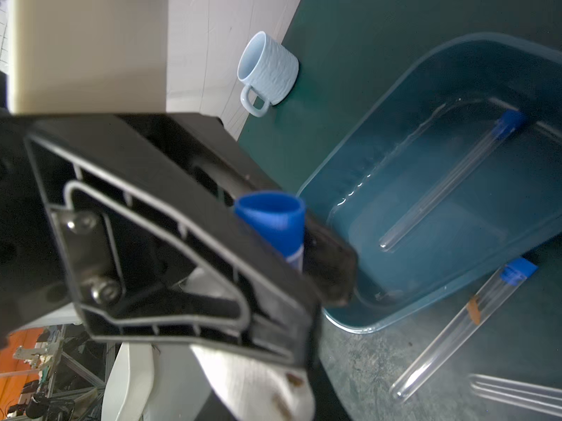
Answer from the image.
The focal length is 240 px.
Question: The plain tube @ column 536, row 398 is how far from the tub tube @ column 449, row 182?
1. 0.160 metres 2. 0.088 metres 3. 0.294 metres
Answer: 1

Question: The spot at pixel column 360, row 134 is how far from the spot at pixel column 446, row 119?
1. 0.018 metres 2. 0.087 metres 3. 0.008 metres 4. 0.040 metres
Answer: 2

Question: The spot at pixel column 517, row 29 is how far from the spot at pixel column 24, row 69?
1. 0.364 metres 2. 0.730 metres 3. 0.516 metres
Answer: 1

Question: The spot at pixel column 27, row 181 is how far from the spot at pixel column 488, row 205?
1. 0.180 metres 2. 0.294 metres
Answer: 2

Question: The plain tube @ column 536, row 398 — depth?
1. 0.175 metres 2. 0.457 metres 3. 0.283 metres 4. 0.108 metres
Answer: 1

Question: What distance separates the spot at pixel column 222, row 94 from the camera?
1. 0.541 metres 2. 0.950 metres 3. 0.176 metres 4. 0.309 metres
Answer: 1

